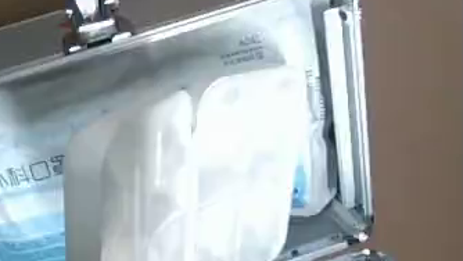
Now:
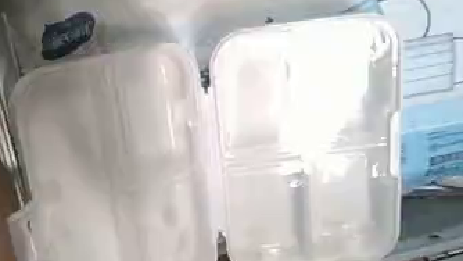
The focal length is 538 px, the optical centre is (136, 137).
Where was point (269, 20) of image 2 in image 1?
[102, 114]
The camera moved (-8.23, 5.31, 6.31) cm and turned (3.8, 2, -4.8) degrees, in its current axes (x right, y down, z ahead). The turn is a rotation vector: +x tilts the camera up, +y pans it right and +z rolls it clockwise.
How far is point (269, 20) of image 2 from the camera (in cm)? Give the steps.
Match in image 1: (102, 114)
Lens distortion: small
With the camera's turn undone = (102, 114) rotated by (-3.8, -2, 4.8) degrees = (84, 146)
Parallax in x = 84 - 269 = -185 px
Pixels from centre = 84 - 136 = -52 px
Depth = (focal length * move right - pixels from centre * move ahead) / parallax = (538 * (-8.23) - (-52) * 6.31) / (-185) = (-4427.74 - (-328.12)) / (-185) = -4099.62 / (-185) = 22.2 cm
